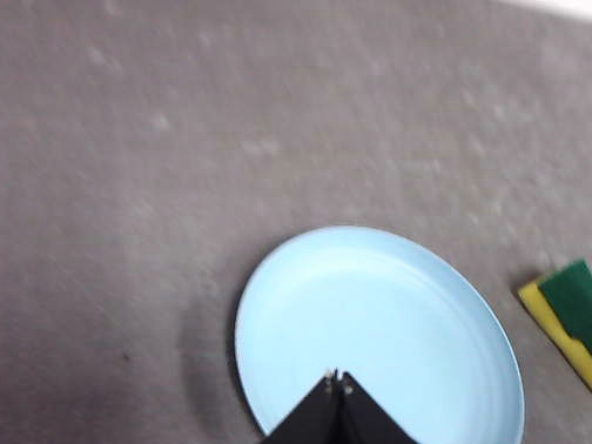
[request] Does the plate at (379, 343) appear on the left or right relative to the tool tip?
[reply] Right
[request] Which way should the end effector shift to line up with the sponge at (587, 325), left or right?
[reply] Right
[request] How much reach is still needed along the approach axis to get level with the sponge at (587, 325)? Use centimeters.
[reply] Approximately 28.1 cm
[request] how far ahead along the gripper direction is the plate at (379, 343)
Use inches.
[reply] Approximately 8.7 in
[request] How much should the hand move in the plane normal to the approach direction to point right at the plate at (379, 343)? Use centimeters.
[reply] 3.0 cm right, 9.9 cm down
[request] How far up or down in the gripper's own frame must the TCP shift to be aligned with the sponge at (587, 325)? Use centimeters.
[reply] 11.4 cm down
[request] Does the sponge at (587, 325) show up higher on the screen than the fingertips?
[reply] Yes
